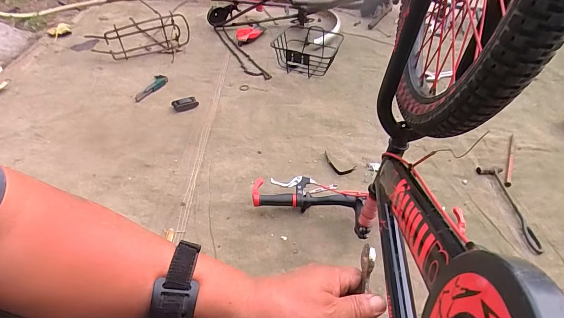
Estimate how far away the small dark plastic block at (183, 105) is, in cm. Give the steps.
Opposite edges: (172, 107), (197, 101)
Real span parallel to the image plane ≈ 9.6 cm
Apparent span = √((197 - 172)² + (107 - 101)²) = 26 px
Focal length ≈ 340 px
Distance from the camera = focal length × real span / apparent span = 340 × 9.6 / 26 = 125.5 cm
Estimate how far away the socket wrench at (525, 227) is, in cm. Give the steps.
Opposite edges: (479, 166), (541, 254)
Real span parallel to the image plane ≈ 29.9 cm
Apparent span = √((541 - 479)² + (254 - 166)²) = 108 px
Distance from the camera = focal length × real span / apparent span = 340 × 29.9 / 108 = 94.1 cm
